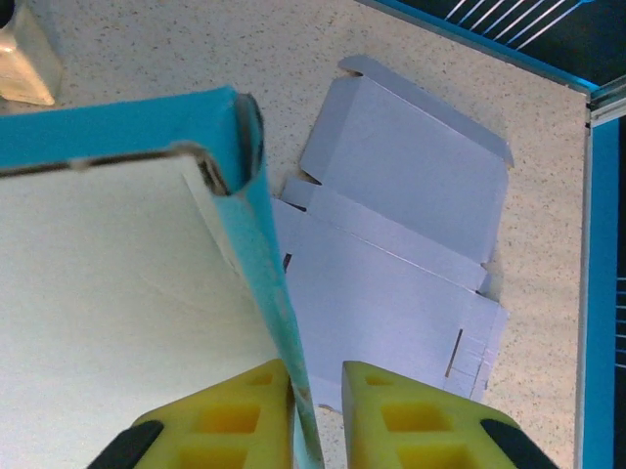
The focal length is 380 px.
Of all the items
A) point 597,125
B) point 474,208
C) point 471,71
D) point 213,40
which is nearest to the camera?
point 213,40

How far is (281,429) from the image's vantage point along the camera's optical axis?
6.2 centimetres

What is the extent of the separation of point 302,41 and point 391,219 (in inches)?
7.93

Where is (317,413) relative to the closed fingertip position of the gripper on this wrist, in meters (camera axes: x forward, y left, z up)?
(0.256, -0.001, -0.126)

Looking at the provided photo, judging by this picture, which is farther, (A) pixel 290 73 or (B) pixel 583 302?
(B) pixel 583 302

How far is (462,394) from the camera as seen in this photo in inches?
15.23

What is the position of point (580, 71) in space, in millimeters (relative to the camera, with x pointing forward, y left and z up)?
(513, -360, 226)

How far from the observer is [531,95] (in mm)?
478

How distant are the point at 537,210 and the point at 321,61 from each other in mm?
310

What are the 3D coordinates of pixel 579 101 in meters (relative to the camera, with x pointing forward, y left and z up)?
(0.505, -0.354, 0.184)

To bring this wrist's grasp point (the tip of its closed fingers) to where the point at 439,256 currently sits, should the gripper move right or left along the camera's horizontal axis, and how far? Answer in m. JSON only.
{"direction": "right", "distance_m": 0.126}

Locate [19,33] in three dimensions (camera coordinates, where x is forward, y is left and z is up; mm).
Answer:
(234, 182, 126)

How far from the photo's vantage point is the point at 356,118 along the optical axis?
1.282ft

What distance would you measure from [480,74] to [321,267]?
31.4 cm

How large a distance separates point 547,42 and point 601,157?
0.568ft

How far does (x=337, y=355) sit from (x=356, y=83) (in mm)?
272

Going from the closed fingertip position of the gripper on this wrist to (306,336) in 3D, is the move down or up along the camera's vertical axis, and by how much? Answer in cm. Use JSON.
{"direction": "down", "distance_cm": 5.3}

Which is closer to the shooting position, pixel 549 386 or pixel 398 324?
pixel 398 324

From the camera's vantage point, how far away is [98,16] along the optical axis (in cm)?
32.7

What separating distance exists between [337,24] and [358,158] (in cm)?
14.8

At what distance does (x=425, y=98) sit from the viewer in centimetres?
42.3

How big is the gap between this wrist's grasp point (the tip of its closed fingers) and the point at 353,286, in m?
0.265

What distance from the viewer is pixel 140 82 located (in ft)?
1.089

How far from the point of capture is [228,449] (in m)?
0.058

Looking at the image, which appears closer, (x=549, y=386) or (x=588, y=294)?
(x=549, y=386)

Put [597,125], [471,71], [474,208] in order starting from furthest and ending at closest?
[597,125], [471,71], [474,208]

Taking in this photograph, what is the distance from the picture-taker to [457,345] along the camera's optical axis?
386 millimetres
